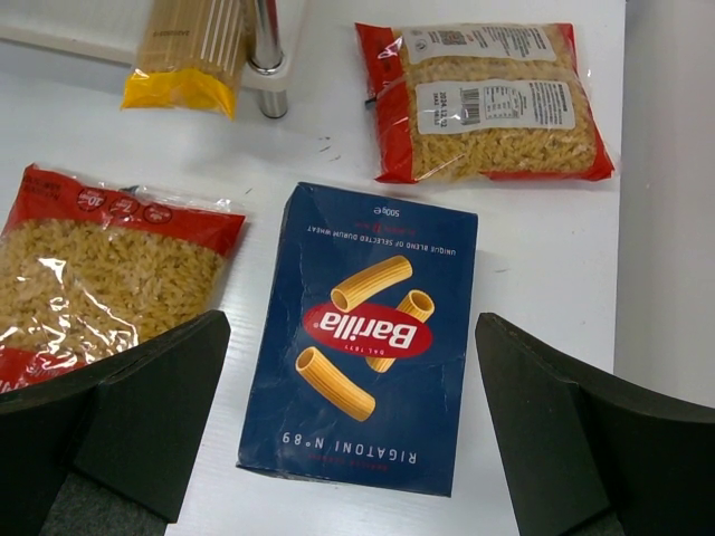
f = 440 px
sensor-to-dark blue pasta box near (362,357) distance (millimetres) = 297
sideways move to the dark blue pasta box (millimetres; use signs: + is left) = -2
